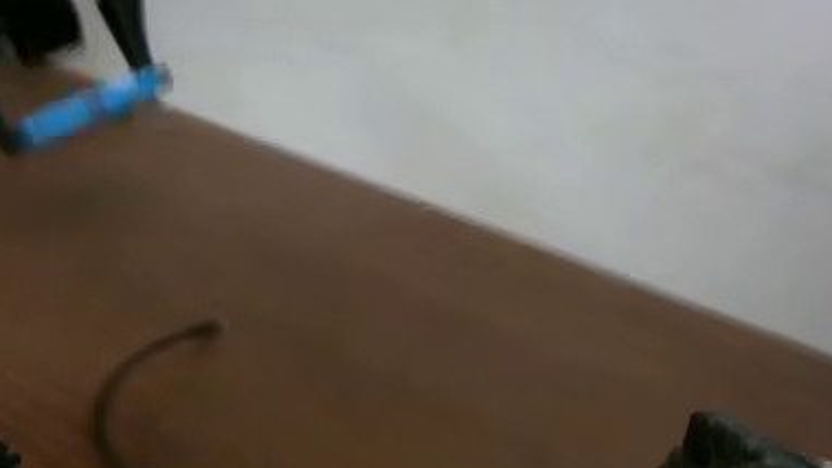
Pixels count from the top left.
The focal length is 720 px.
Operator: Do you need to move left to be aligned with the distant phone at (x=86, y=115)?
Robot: Yes.
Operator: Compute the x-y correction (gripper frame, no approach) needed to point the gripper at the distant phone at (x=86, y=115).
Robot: 121 millimeters left, 40 millimeters down.
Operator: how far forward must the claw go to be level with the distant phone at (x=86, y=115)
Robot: About 241 millimeters.
